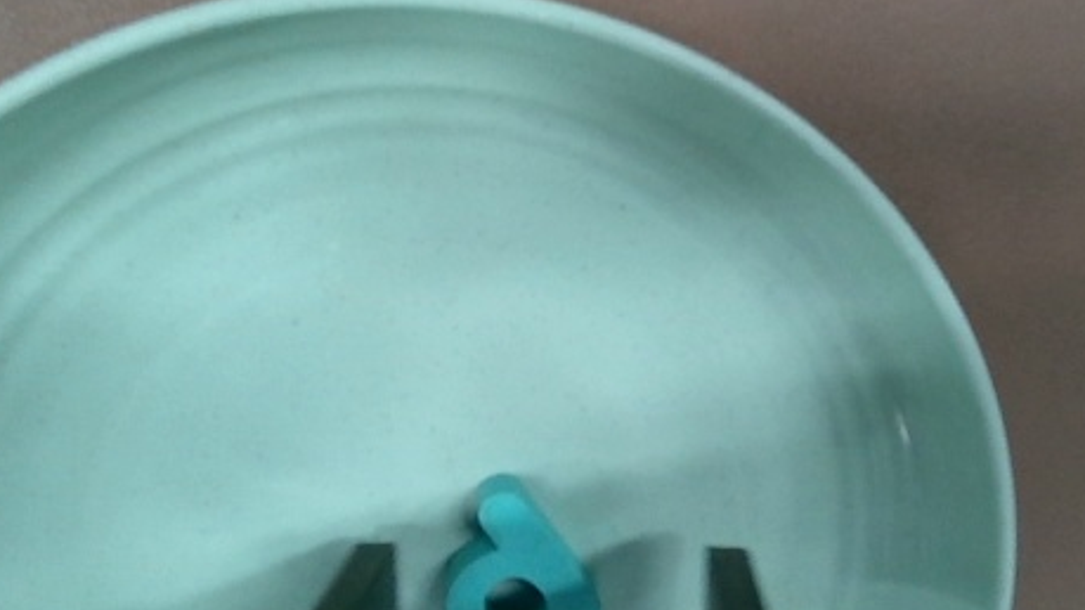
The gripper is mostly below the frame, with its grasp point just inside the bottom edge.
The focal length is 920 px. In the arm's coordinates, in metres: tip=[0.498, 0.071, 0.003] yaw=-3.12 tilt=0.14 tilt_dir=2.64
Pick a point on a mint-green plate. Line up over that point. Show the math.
Mint-green plate: at (282, 265)
Where the gripper would land: (555, 596)
Gap right in the picture ~ -0.043 m
Gap up in the picture ~ 0.062 m
Picture right, in the arm's axes = (cos(yaw), sin(yaw)) = (cos(-3.12), sin(-3.12)) = (-1.000, -0.022)
Picture up, in the arm's axes = (-sin(yaw), cos(yaw)) = (0.022, -1.000)
Move = gap right * picture right + gap up * picture up = -0.043 * (-1.000, -0.022) + 0.062 * (0.022, -1.000) = (0.044, -0.061) m
Target = tip + move = (0.498, 0.071) + (0.044, -0.061) = (0.542, 0.010) m
Distance to move = sqrt(0.044**2 + (-0.061)**2) = 0.075 m
Lined up to begin with (within 0.02 m)? 0.075 >= 0.02, so no
